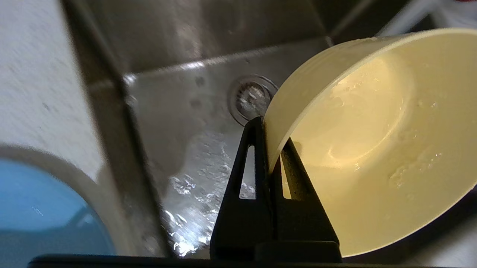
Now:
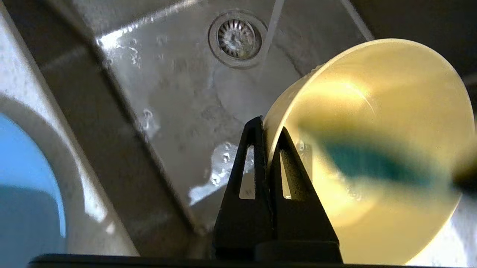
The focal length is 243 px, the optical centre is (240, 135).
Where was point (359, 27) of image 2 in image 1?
hidden
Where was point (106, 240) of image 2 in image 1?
out of view
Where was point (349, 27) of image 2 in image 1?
hidden
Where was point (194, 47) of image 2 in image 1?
[213, 101]
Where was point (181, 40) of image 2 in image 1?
[203, 92]
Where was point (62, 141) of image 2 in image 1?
[112, 212]
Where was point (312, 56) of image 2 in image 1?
hidden
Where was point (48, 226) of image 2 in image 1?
out of view
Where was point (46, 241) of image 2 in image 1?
out of view
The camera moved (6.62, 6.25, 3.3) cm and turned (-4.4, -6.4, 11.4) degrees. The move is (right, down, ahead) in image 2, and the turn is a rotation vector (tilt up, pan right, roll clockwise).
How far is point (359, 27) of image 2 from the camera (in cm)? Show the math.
Same point in image 1: hidden, so can't triangulate
Estimated depth ~ 47.2 cm
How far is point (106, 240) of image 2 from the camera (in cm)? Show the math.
Same point in image 1: out of view, so can't triangulate
Estimated depth ~ 18.5 cm
